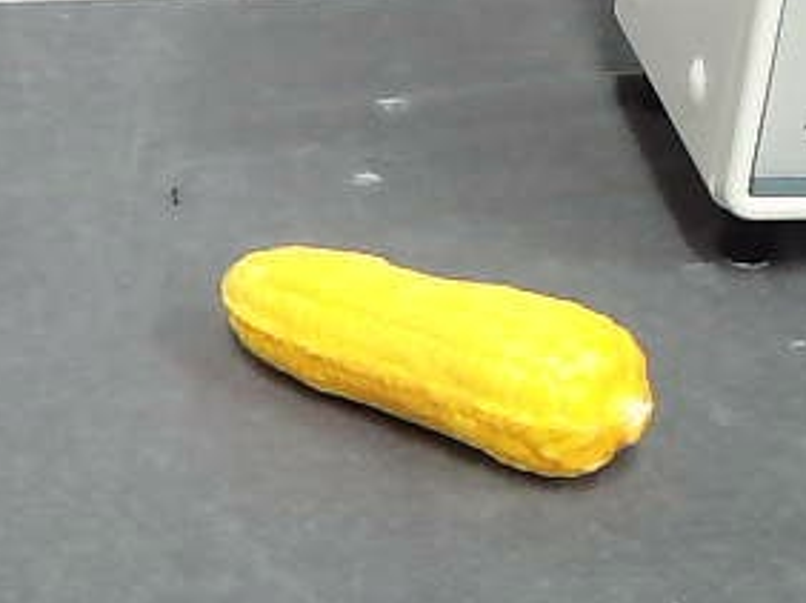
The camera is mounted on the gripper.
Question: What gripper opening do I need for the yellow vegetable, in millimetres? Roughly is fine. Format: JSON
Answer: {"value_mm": 40}

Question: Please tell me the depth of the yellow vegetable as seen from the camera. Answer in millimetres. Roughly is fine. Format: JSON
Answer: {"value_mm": 328}

